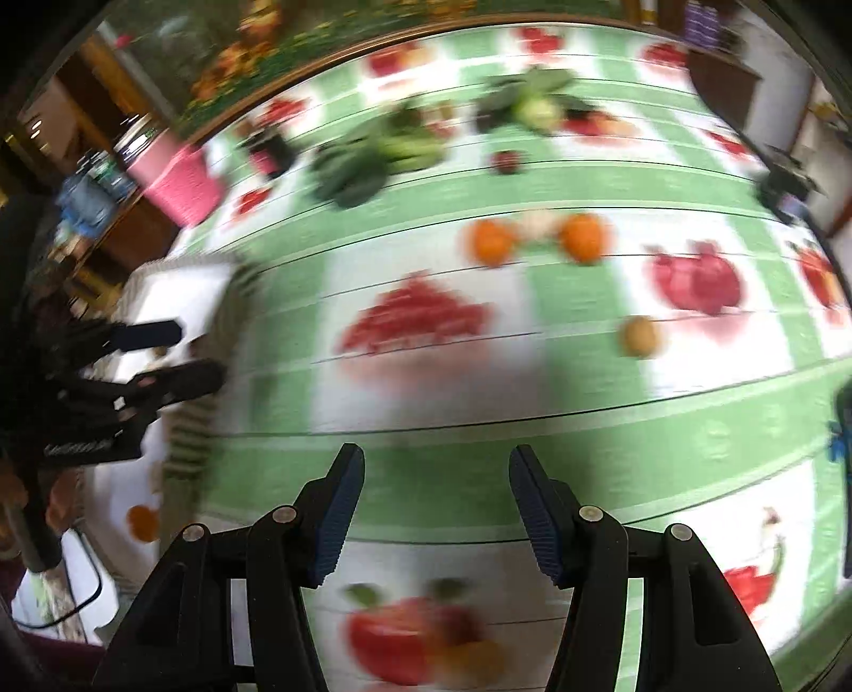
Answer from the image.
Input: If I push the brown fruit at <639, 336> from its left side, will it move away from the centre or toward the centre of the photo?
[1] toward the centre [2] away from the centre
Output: 2
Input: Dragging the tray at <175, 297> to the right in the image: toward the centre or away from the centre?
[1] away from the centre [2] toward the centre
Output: 2
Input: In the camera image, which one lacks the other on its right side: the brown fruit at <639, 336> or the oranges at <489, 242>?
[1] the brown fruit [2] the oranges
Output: 1
